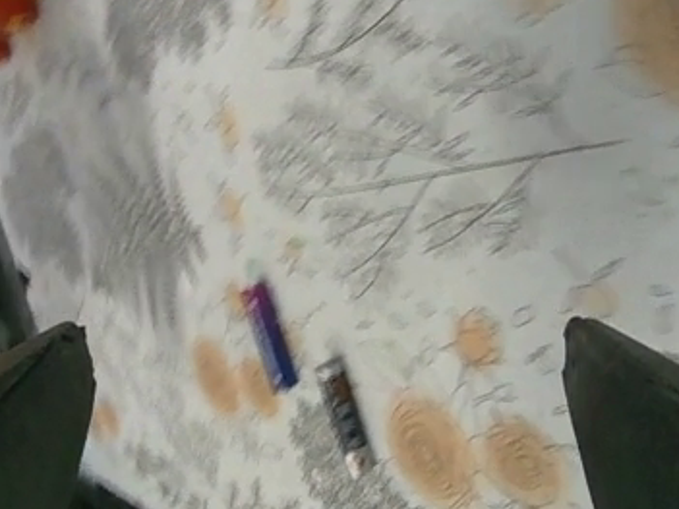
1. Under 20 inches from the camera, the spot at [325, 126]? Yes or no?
yes
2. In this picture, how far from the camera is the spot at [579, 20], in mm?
190
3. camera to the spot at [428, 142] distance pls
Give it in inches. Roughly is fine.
9
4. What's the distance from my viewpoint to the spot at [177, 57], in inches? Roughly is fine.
13
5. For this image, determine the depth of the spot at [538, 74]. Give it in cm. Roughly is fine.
20
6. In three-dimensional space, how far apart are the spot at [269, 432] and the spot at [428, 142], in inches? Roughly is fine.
7
